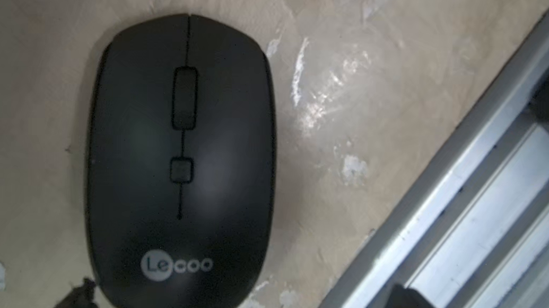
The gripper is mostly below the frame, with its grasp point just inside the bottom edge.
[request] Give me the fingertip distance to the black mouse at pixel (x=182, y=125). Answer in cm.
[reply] Approximately 4.9cm
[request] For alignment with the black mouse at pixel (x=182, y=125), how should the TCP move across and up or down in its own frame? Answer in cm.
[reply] Left by 2.0cm and up by 3.7cm
